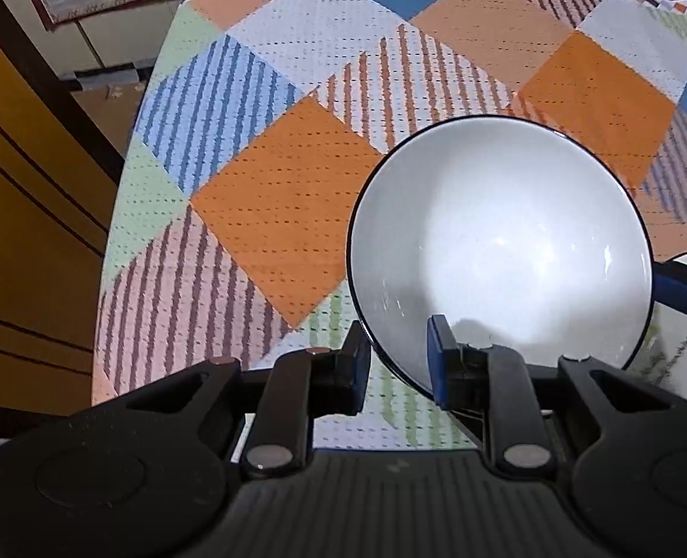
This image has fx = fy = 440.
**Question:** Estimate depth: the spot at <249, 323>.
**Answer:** around 26.5 centimetres

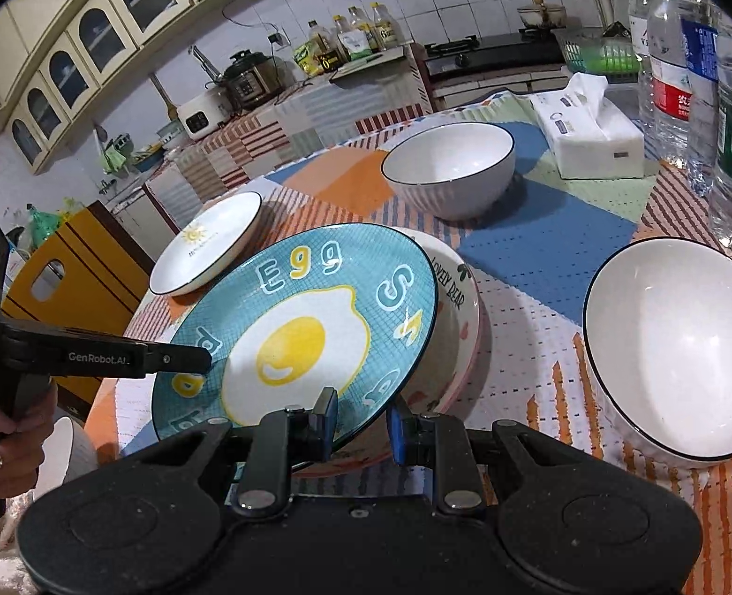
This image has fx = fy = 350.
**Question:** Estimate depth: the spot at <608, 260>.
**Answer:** around 14.2 centimetres

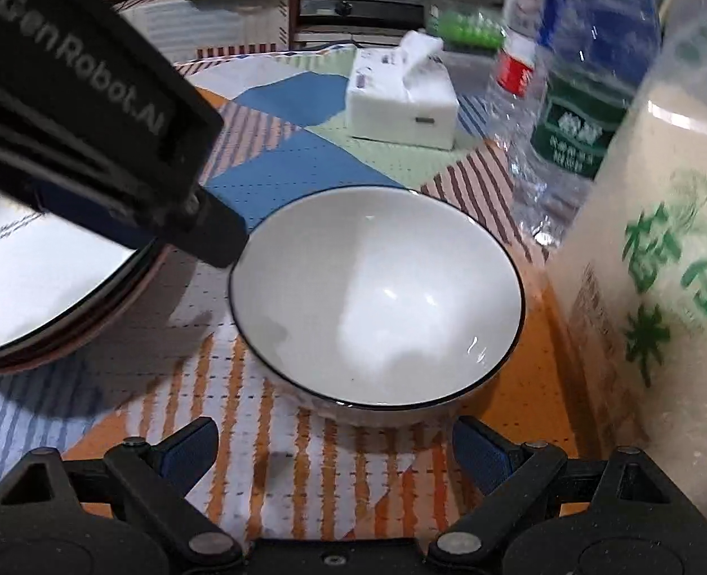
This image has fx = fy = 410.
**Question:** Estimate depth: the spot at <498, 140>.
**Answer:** around 37.4 centimetres

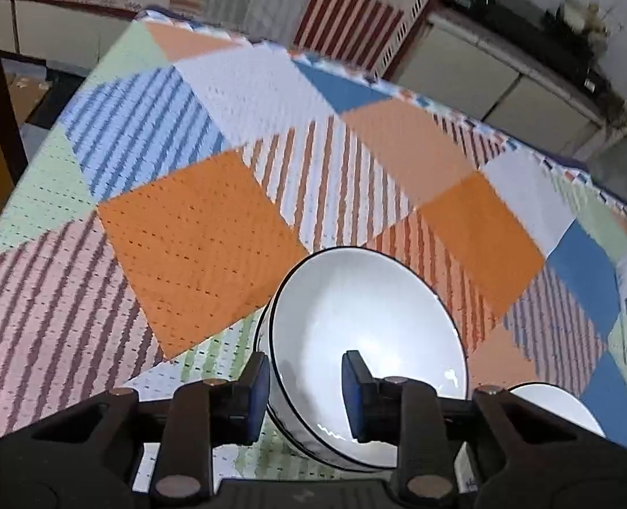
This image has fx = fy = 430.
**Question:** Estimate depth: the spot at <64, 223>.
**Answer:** around 25.5 centimetres

